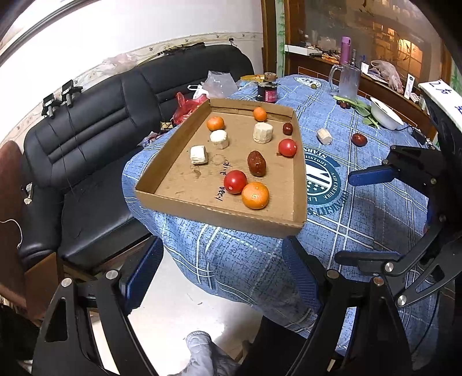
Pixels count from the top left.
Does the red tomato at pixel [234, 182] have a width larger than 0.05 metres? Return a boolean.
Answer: false
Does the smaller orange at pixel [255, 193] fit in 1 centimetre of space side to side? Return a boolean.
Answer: false
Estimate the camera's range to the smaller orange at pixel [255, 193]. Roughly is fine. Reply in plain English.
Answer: The distance between the lens and the smaller orange at pixel [255, 193] is 20 centimetres.
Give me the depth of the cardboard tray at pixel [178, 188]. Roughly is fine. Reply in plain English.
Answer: The camera sees the cardboard tray at pixel [178, 188] at a depth of 25 centimetres.
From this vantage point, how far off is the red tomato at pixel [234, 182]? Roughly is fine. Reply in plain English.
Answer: Looking through the camera, the red tomato at pixel [234, 182] is about 22 centimetres away.
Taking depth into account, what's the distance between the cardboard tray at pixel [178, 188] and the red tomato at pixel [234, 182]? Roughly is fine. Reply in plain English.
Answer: Measured in 3D, the distance from the cardboard tray at pixel [178, 188] to the red tomato at pixel [234, 182] is 8 centimetres.
